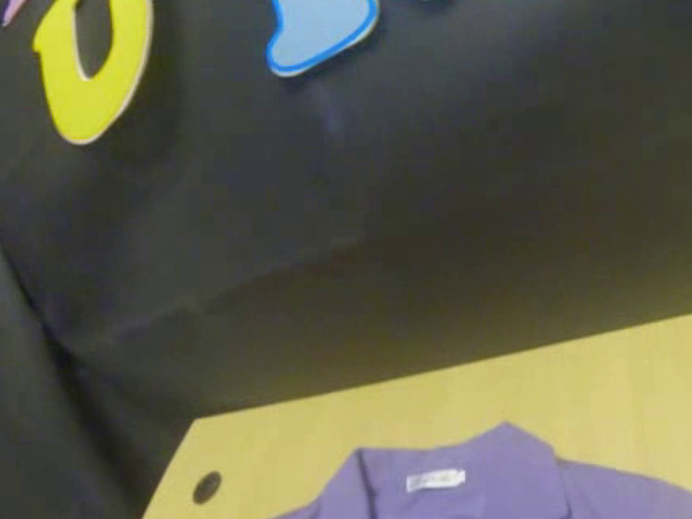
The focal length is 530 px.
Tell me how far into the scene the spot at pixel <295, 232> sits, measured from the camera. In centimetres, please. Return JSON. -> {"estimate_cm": 51.6}
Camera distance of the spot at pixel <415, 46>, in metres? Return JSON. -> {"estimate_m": 0.361}
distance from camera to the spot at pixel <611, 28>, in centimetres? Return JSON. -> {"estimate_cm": 29.3}
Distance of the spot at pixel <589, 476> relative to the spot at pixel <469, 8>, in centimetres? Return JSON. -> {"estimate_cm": 38.0}
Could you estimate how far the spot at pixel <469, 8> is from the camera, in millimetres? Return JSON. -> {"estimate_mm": 328}
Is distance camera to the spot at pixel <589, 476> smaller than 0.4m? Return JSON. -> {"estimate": true}
